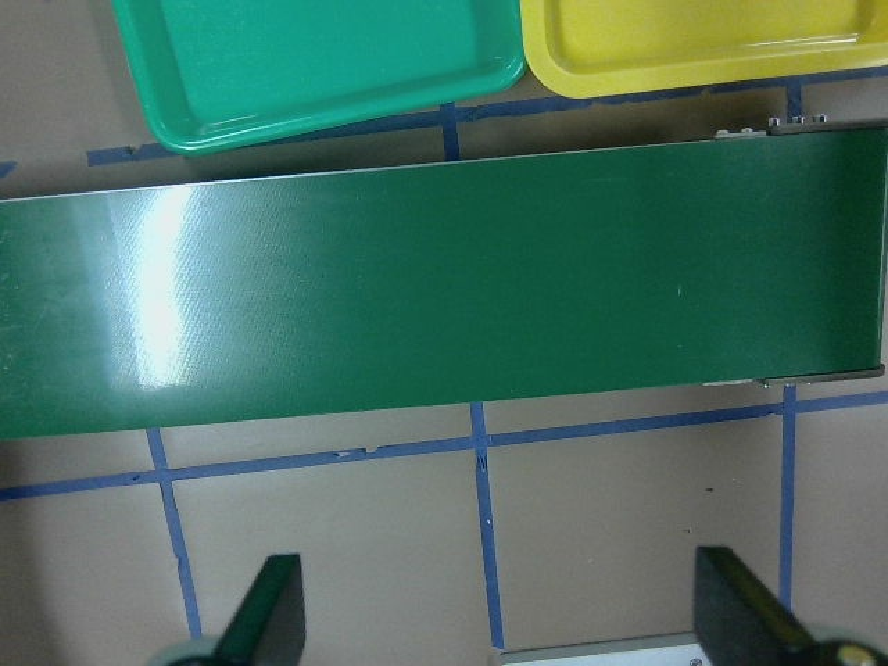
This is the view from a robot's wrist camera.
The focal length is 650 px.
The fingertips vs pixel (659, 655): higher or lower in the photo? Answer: Higher.
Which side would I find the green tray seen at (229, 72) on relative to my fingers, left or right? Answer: Left.
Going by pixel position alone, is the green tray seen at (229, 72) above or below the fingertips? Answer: Above.
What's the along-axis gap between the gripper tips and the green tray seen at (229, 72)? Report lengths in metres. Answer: 0.292 m.
